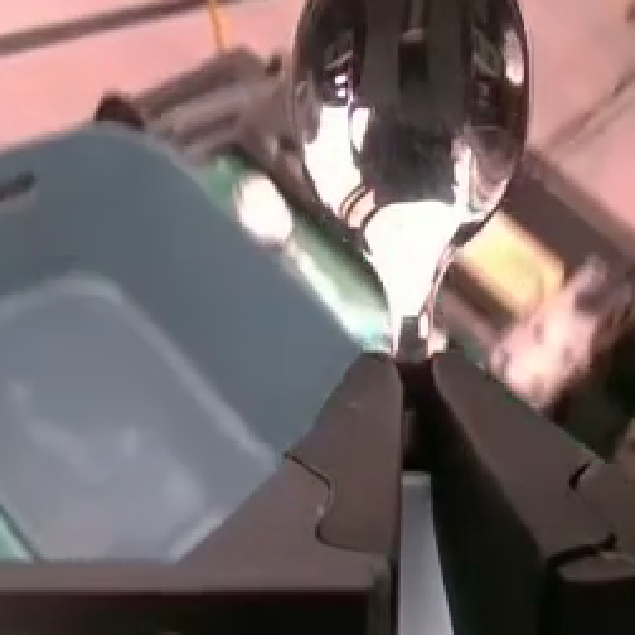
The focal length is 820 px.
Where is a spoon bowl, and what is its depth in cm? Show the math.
Pixel: (411, 71)
Endpoints: (291, 129), (525, 129)
Apparent span = 525 - 291 = 234 px
Physical span ~ 3.1 cm
Depth = focal length * physical span / apparent span = 820 * 3.1 / 234 = 10.9 cm
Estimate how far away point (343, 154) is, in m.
0.106
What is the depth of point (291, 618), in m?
0.035
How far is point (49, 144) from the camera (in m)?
0.469
